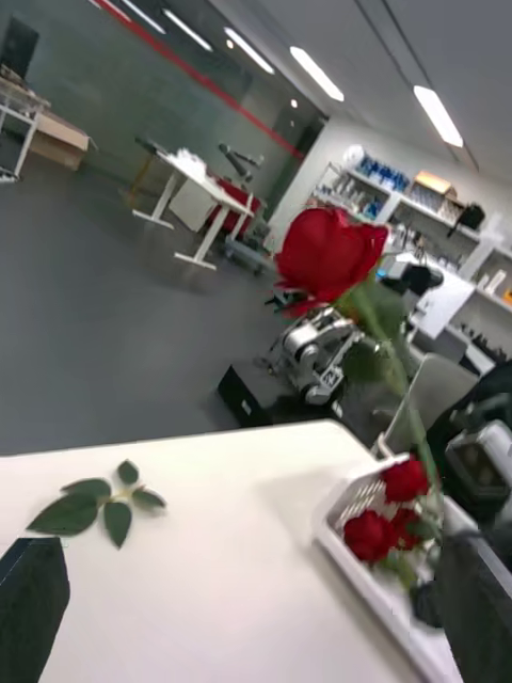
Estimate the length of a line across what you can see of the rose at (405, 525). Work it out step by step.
Real span ≈ 7.1 cm
Endpoints: (403, 508), (410, 550)
Apparent span = √((410 - 403)² + (550 - 508)²) = 43 px
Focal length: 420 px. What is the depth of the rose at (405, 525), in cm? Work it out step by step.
Depth = focal length × real span / apparent span = 420 × 7.1 / 43 = 69.3 cm
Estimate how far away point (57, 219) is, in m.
3.560
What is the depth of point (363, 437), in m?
2.881
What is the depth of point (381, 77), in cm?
451.5
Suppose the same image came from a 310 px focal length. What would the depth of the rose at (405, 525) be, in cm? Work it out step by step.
Depth = focal length × real span / apparent span = 310 × 7.1 / 43 = 51.2 cm
